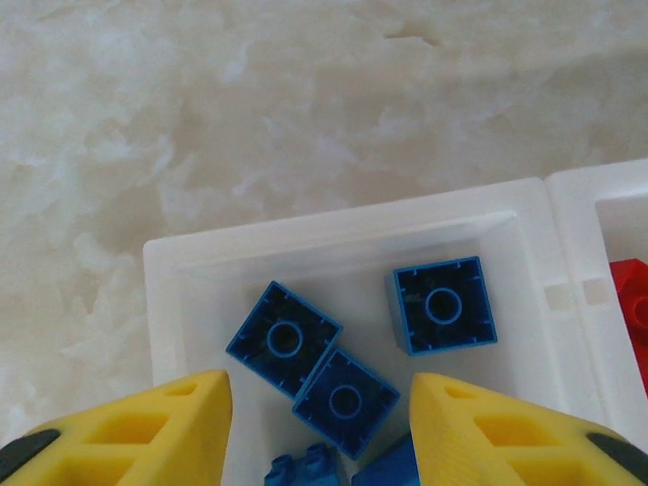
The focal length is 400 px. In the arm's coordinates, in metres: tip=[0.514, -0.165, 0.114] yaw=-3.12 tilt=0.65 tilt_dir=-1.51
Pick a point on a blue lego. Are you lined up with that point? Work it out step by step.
Blue lego: pixel (285, 339)
Spot straight below the gripper: (324, 369)
Offset right in the image ≈ -0.015 m
Offset up in the image ≈ 0.010 m
Image right, in the arm's axes = (cos(yaw), sin(yaw)) = (cos(-3.12), sin(-3.12)) = (-1.000, -0.022)
Image up, in the arm's axes = (-sin(yaw), cos(yaw)) = (0.022, -1.000)
Move = offset right * image right + offset up * image up = -0.015 * (-1.000, -0.022) + 0.010 * (0.022, -1.000) = (0.015, -0.010) m
New position = tip + move = (0.514, -0.165) + (0.015, -0.010) = (0.529, -0.175) m
Length of the move = sqrt(0.015^2 + (-0.010)^2) = 0.018 m
Lined up (within 0.02 m)? 0.018 < 0.02, so yes
